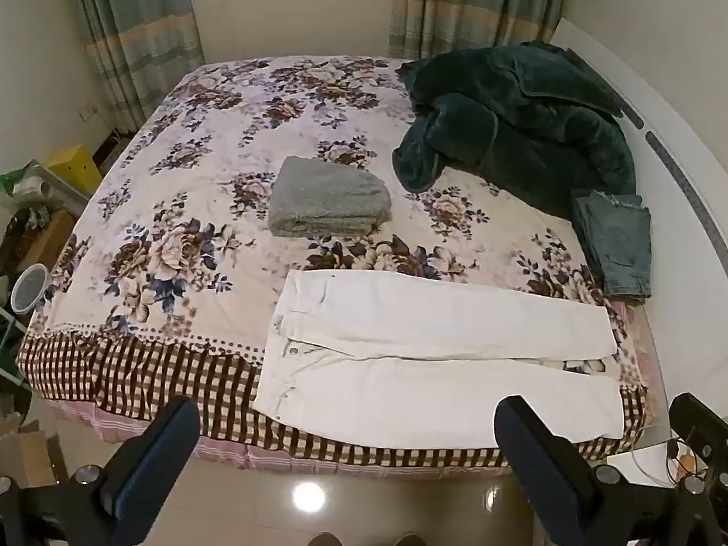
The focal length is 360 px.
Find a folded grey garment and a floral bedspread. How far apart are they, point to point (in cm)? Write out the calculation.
Folded grey garment: at (328, 197), depth ≈ 85.2 cm
Floral bedspread: at (202, 188), depth ≈ 100.2 cm
Gap across the image ≈ 40.3 cm
Depth gap = 100.2 - 85.2 = 15.0 cm
Distance = √(gap across the image² + depth gap²) = √(40.3² + 15.0²) = 43.0 cm
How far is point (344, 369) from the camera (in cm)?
71.5
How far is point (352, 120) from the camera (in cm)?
118.3
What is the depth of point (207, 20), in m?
1.49
